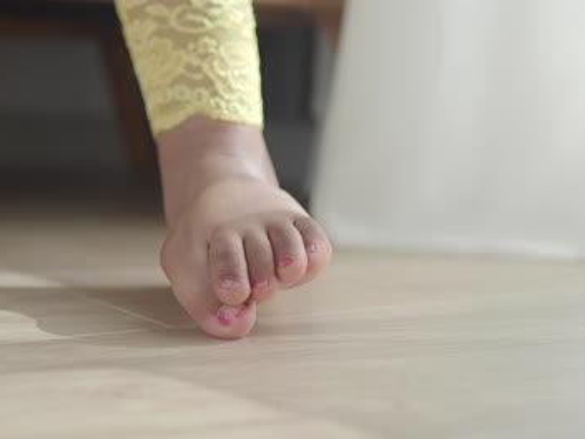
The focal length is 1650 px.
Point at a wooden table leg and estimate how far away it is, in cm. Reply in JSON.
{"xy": [130, 107], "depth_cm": 131.8}
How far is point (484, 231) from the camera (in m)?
0.79
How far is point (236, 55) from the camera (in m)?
0.67
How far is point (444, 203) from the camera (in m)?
0.79
